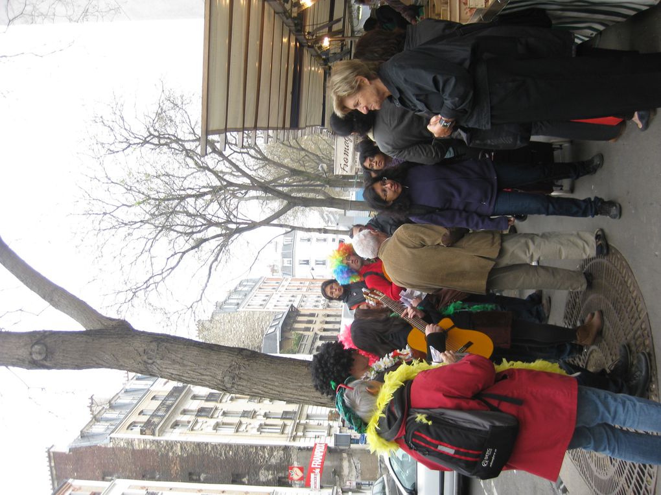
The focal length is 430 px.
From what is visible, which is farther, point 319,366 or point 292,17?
point 292,17

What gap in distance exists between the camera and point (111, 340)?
14.2ft

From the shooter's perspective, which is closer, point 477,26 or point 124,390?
point 477,26

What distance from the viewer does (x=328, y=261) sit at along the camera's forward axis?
6.25 m

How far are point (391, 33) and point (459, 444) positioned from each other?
10.3 ft

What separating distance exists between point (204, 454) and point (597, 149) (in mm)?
26825

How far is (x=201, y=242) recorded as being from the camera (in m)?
12.5

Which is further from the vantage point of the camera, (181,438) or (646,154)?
(181,438)

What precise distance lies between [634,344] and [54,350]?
5263 millimetres

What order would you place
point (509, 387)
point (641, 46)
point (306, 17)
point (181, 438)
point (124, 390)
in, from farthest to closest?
point (124, 390) > point (181, 438) > point (306, 17) > point (641, 46) > point (509, 387)

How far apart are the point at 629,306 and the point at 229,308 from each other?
52.7m

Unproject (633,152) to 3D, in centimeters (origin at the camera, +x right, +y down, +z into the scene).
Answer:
(256, -80, 365)

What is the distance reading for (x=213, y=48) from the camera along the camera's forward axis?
14.9ft

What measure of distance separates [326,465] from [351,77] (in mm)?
25420

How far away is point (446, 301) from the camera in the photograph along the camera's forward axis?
4867mm

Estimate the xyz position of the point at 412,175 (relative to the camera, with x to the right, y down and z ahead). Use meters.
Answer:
(0.84, -0.73, 4.41)

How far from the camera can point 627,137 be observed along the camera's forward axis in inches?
148

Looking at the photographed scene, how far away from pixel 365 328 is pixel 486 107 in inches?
98.2

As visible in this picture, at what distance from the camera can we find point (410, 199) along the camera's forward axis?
436 cm

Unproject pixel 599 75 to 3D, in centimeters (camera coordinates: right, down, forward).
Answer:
(183, -117, 295)

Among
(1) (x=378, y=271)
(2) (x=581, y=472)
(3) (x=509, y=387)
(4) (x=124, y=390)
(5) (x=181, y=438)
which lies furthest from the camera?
(4) (x=124, y=390)

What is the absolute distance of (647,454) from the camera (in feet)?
9.22

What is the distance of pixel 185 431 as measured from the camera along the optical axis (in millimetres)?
27031
